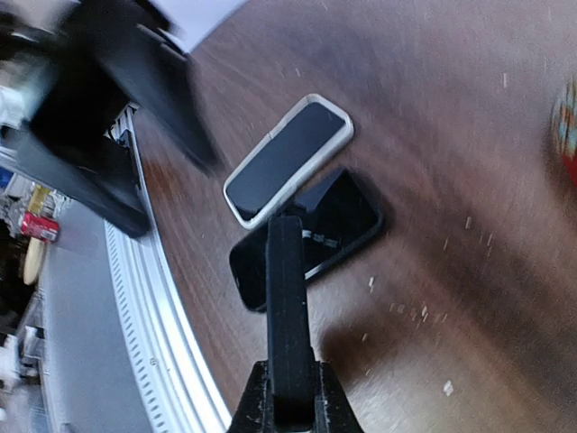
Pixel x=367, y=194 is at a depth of 9.7 in.
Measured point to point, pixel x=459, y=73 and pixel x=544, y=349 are 10.2 in apart.
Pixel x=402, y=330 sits 8.2 in from the camera.
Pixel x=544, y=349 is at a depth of 5.8 in.
